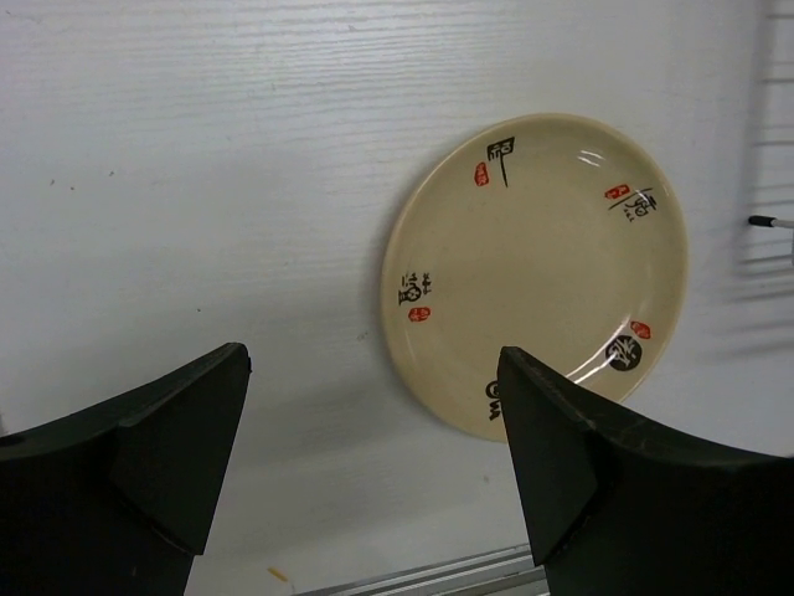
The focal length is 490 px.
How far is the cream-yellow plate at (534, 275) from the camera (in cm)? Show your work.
Physical size ≈ 15.2 cm
Edges: (381, 323), (683, 220)
Size in pixels = √((683 - 381)² + (323 - 220)²) = 319 px
Distance = focal length × physical size / size in pixels = 490 × 15.2 / 319 = 23.3 cm
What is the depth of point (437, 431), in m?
0.246
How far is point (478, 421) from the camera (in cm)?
23.5
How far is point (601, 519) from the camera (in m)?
0.076
